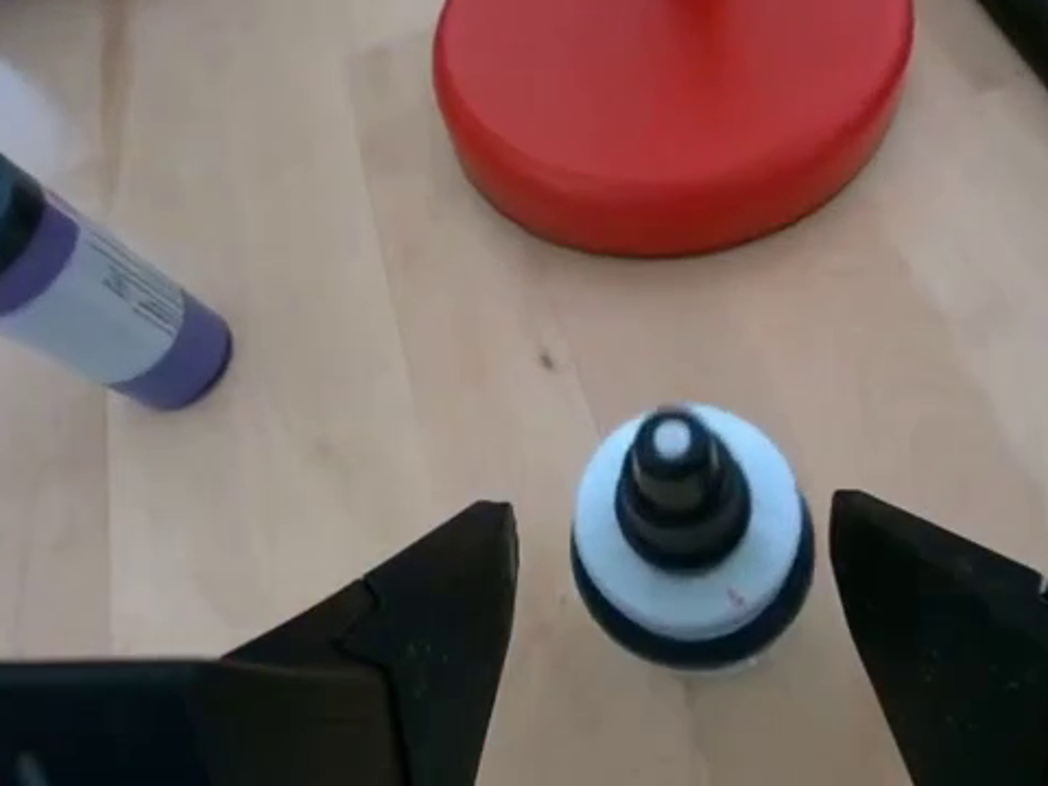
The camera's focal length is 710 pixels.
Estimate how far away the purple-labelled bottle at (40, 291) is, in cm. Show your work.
Actual span ≈ 3.3 cm
Opposite edges: (17, 338), (79, 215)
Span in pixels = √((79 − 17)² + (338 − 215)²) = 138 px
Depth = focal length × actual span / span in pixels = 710 × 3.3 / 138 = 17.0 cm
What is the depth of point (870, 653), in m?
0.091
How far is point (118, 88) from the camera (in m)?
0.308
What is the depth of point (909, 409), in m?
0.199
